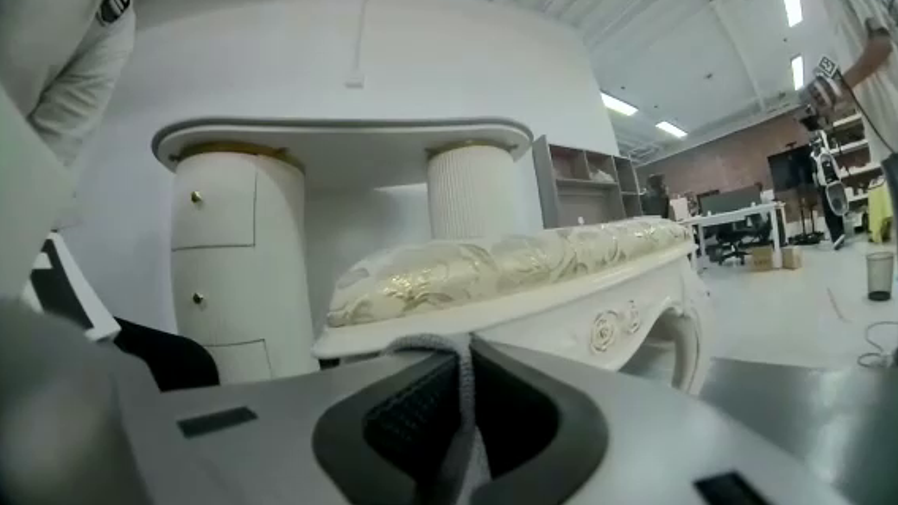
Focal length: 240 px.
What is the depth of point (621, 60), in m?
2.424
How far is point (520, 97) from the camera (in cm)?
143.4
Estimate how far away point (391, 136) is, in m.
0.570
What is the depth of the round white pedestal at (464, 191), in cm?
69.5
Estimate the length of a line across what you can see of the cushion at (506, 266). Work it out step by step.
Actual span ~ 3.0 cm
Edges: (501, 237), (511, 293)
Apparent span = sqrt((511 - 501)**2 + (293 - 237)**2) = 57 px
